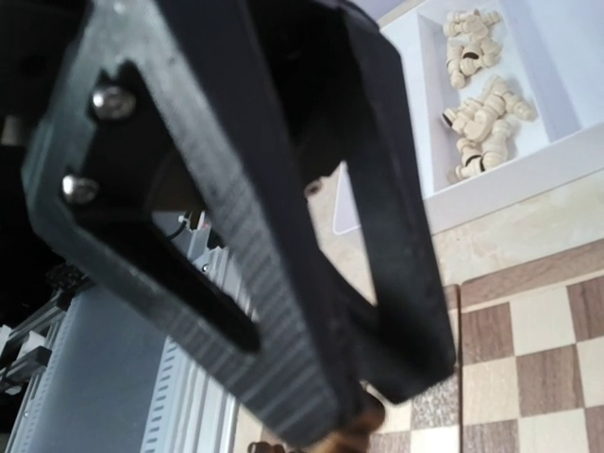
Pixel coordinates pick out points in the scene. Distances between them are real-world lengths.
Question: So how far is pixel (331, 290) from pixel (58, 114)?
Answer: 2.2 inches

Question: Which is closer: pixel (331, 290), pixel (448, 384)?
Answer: pixel (331, 290)

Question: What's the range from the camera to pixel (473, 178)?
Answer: 11.1 inches

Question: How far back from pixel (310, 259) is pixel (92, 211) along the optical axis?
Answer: 0.9 inches

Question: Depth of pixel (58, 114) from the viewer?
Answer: 3.1 inches

